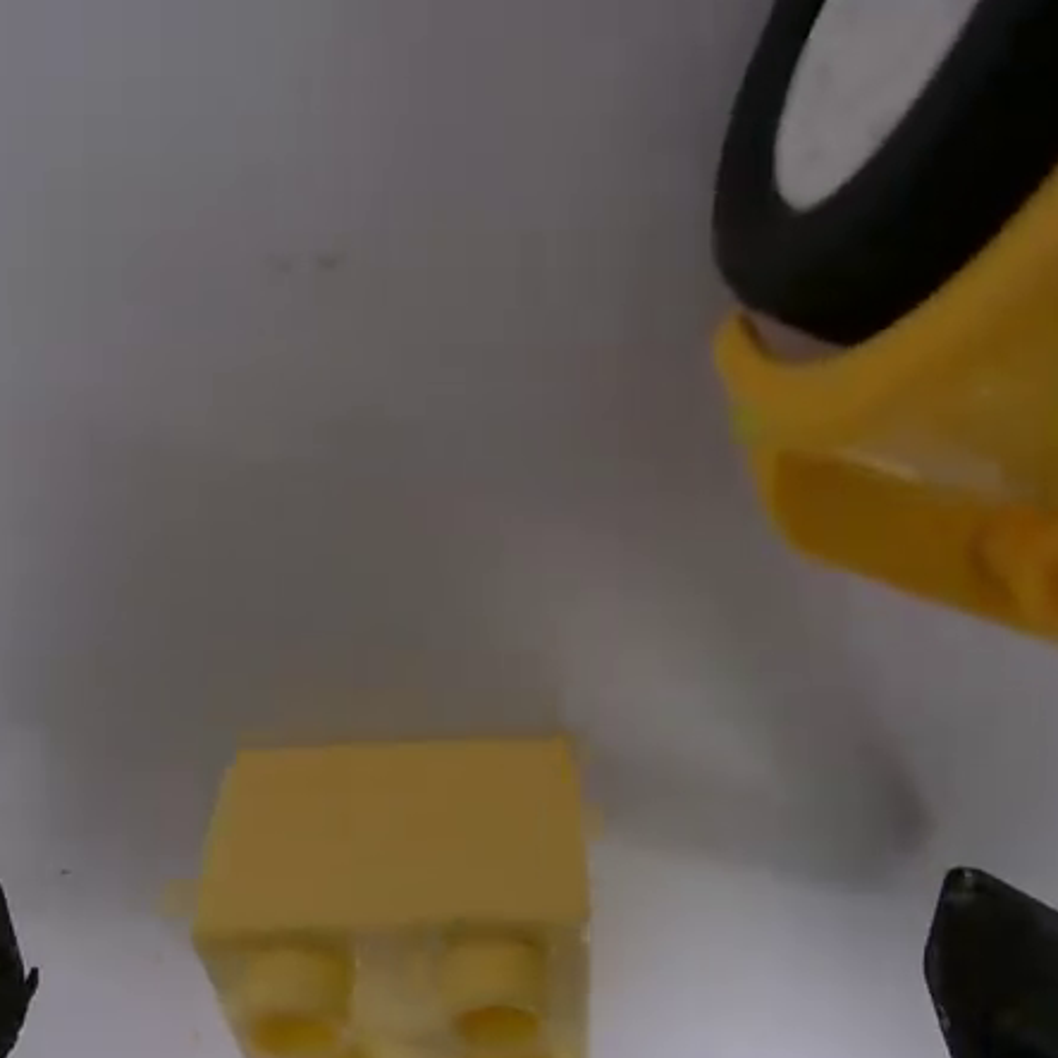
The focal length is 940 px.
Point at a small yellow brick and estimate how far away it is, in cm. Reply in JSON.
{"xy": [397, 841], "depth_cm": 7.9}
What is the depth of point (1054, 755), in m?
0.088
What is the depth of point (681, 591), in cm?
7.6
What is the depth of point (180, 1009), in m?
0.115
